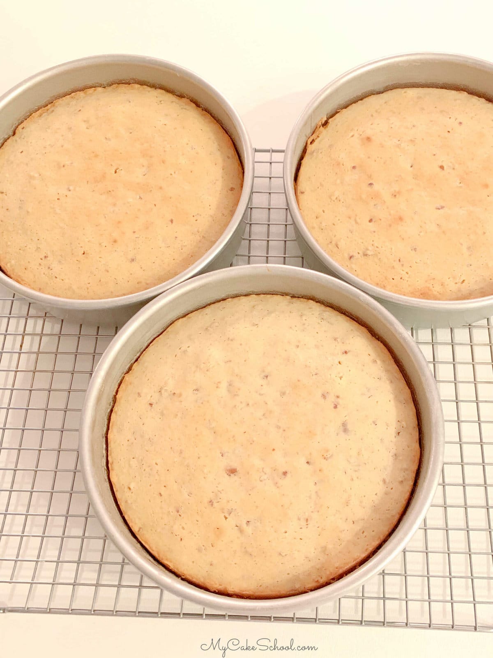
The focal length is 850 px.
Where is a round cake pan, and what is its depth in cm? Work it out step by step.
Position in the image: (215, 293)
Endpoints: (81, 436), (439, 399)
Size in pixels = √((439 − 81)² + (436 − 399)²) = 360 px
Physical size ≈ 22.0 cm
Depth = focal length × physical size / size in pixels = 850 × 22.0 / 360 = 51.9 cm
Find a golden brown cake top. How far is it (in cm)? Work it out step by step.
Position in the image: (263, 445)
Endpoints: (113, 487), (413, 405)
Size in pixels = √((413 − 113)² + (487 − 405)²) = 311 px
Physical size ≈ 18.7 cm
Depth = focal length × physical size / size in pixels = 850 × 18.7 / 311 = 51.1 cm
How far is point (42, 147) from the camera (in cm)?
60.8
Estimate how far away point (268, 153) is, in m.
0.672
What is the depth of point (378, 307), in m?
0.524
